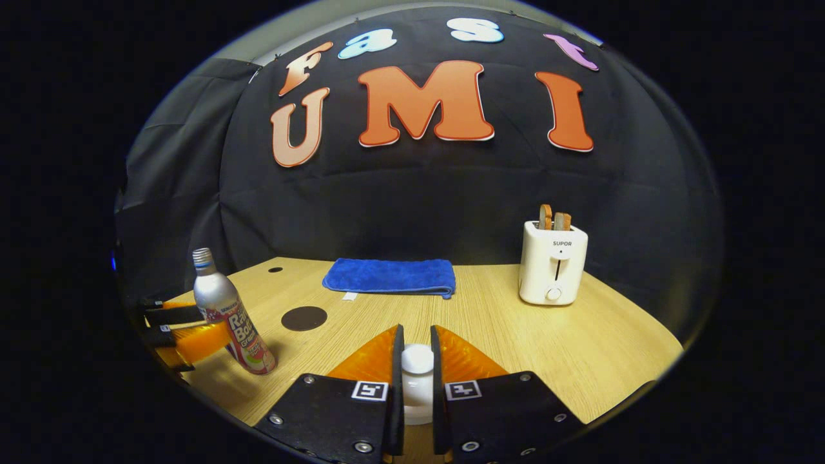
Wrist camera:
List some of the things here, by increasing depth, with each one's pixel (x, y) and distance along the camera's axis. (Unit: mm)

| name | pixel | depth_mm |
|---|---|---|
| black round coaster | [308, 318] | 343 |
| bread slice | [545, 214] | 376 |
| orange letter | [453, 84] | 400 |
| blue towel | [437, 276] | 494 |
| orange letter | [285, 154] | 573 |

